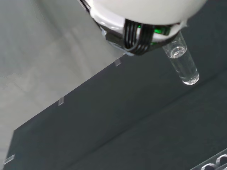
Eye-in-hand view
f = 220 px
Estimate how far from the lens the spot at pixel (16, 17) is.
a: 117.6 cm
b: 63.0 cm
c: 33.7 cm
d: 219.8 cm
a
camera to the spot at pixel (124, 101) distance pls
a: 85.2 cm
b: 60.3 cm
b
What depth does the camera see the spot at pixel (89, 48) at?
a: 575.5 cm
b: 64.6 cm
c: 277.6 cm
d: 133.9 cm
d
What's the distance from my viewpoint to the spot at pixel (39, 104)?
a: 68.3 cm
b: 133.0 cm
b
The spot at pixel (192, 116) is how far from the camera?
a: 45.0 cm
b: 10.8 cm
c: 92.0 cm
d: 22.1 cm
a
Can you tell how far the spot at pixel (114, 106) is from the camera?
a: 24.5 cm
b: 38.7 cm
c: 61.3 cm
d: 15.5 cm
c
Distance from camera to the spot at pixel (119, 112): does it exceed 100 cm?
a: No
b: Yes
a
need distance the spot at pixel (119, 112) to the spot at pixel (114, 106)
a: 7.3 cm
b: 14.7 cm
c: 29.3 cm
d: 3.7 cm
d
